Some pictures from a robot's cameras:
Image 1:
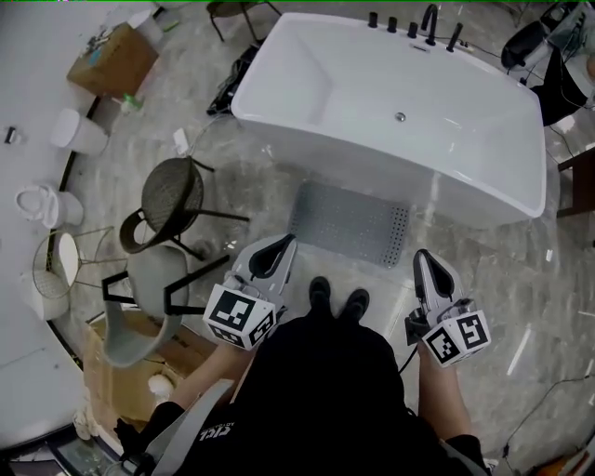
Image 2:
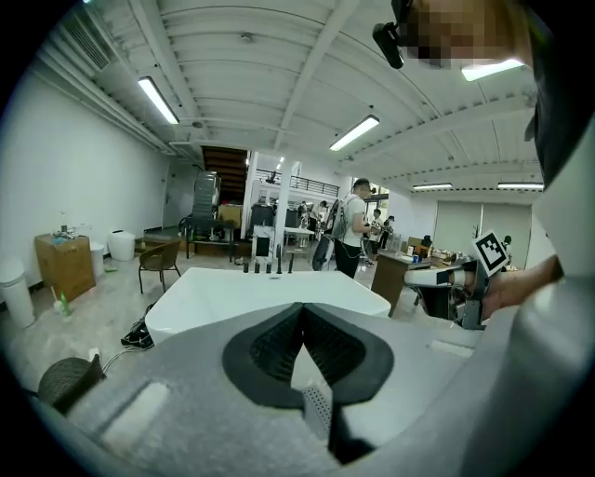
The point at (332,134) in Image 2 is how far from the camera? 7.7 feet.
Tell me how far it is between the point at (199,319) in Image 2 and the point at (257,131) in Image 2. 10.6 feet.
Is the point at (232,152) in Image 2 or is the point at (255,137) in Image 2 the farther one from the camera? The point at (232,152) in Image 2.
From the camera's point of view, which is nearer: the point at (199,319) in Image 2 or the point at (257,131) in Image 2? The point at (199,319) in Image 2.
